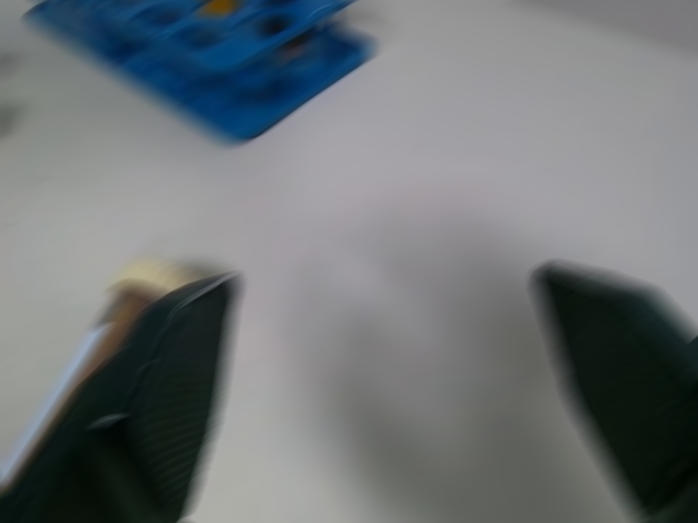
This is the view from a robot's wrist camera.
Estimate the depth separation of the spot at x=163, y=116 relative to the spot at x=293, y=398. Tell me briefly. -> Around 11.4 cm, I think.
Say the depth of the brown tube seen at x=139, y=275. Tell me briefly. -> 16.3 cm, roughly.
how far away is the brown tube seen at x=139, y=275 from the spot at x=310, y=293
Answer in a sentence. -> It's about 6.7 cm.
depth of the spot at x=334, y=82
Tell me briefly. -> 27.8 cm or so.
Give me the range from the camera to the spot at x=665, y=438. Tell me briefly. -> Estimated at 6.1 cm.
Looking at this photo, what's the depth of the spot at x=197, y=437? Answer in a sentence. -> I'd estimate 7.4 cm.
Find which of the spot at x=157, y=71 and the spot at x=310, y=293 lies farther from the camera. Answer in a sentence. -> The spot at x=157, y=71 is further away.
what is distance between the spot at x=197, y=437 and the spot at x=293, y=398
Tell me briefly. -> Approximately 8.2 cm.
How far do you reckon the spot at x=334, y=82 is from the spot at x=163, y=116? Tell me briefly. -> Just about 11.0 cm.
